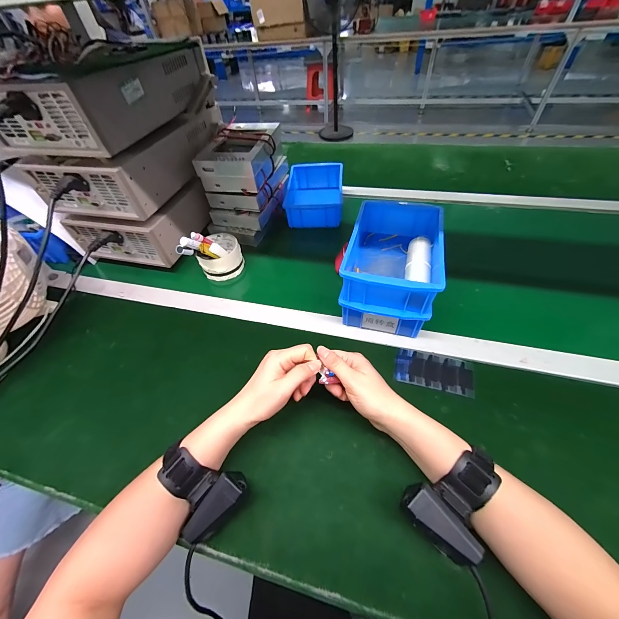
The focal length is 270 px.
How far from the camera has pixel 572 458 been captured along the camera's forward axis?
0.328 metres

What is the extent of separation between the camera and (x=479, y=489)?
0.251 meters

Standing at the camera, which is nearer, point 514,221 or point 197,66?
point 197,66

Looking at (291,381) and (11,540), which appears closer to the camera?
(291,381)

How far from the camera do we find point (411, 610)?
0.256 metres

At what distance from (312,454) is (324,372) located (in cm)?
10.8

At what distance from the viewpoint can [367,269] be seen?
459mm

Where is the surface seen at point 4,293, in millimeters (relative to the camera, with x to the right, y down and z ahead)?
(-457, -24, 412)

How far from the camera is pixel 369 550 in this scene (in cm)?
28.4

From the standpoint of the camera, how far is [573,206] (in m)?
0.651

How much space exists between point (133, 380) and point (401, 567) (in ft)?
1.391

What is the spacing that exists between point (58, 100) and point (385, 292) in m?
0.523

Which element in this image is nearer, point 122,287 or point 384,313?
point 384,313

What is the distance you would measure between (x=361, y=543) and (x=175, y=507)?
0.197m

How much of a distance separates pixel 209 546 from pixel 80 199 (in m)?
0.594

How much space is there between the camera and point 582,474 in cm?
31.9

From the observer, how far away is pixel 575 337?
0.611 meters

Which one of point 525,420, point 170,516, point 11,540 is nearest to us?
point 170,516

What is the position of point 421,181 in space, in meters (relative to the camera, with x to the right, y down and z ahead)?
(0.328, -0.375, 0.803)

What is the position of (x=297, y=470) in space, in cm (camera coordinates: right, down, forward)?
(-1.5, 19.6, 33.4)

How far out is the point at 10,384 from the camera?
438mm

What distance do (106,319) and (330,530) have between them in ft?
1.669

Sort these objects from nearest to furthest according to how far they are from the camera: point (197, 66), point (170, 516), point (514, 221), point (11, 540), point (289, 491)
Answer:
point (170, 516), point (289, 491), point (197, 66), point (514, 221), point (11, 540)
